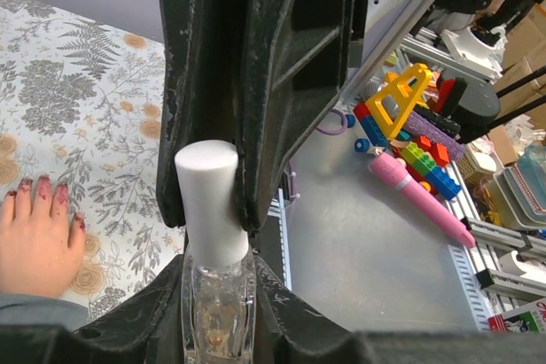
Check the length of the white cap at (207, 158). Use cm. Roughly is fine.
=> Around 3 centimetres
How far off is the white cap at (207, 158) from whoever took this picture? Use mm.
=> Around 91 millimetres
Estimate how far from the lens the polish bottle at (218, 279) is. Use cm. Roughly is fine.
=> Around 11 centimetres
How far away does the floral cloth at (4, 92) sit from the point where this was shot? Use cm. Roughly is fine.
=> Around 52 centimetres
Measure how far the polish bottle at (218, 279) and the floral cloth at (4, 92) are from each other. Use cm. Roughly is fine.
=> Around 54 centimetres
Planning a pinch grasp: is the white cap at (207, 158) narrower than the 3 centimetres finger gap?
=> Yes
